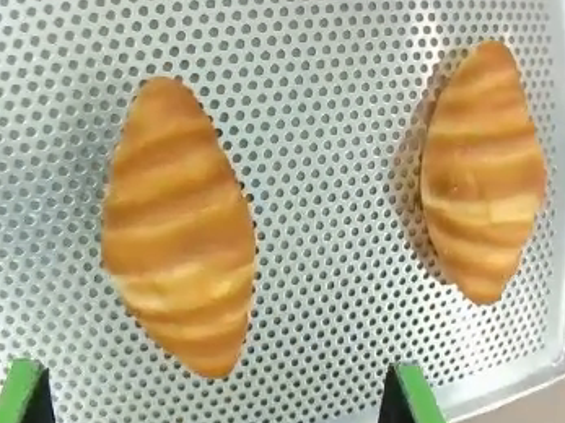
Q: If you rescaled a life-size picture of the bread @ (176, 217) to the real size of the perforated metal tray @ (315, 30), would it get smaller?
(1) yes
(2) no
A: 2
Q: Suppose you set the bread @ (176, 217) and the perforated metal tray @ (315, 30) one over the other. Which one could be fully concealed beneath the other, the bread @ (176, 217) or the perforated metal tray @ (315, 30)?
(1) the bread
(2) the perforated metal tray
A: 1
